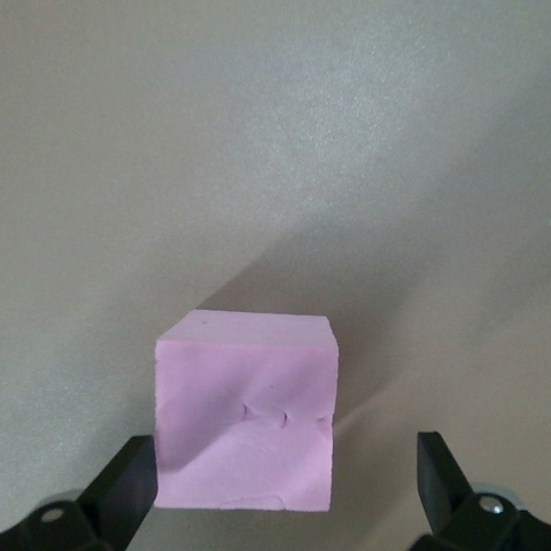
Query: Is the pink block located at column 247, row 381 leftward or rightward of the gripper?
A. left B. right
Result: A
